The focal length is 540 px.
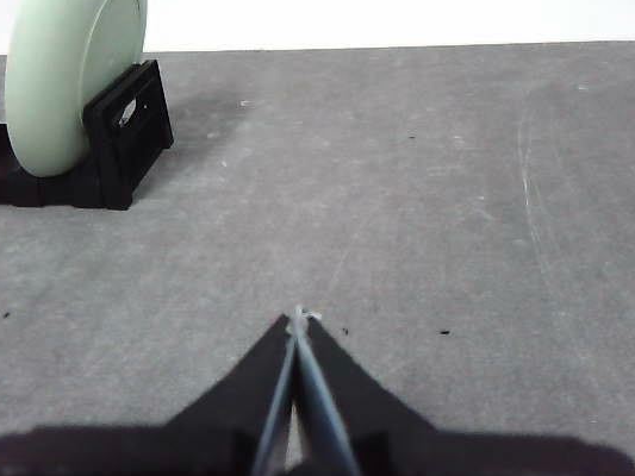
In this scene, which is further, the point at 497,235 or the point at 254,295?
the point at 497,235

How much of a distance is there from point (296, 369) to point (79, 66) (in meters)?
0.300

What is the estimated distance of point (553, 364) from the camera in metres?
0.268

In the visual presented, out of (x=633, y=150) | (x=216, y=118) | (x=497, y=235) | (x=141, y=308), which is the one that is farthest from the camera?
(x=216, y=118)

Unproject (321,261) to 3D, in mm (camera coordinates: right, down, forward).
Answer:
(2, 15, 339)

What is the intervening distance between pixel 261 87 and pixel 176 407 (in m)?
0.428

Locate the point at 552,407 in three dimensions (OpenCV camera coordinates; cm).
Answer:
(10.5, 7.6, 24.8)

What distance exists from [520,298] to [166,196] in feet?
0.858

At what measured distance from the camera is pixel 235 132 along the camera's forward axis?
1.652ft

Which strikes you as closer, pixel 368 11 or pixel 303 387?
pixel 303 387

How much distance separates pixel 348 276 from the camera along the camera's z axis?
326 mm

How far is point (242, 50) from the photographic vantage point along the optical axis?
715mm

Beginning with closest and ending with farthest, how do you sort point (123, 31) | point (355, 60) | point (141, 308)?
point (141, 308)
point (123, 31)
point (355, 60)

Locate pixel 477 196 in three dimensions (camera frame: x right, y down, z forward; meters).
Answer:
(0.116, -0.030, 0.395)

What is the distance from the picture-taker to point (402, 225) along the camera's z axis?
369 millimetres

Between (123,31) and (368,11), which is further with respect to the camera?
(368,11)

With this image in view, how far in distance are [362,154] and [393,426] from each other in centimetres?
39.1

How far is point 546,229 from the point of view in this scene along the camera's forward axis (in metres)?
0.359

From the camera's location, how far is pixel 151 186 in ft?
1.393

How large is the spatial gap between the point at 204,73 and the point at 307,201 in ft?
1.082

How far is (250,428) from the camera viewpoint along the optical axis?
7.8 cm

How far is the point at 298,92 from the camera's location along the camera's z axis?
0.582 m

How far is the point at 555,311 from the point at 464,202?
0.376 ft
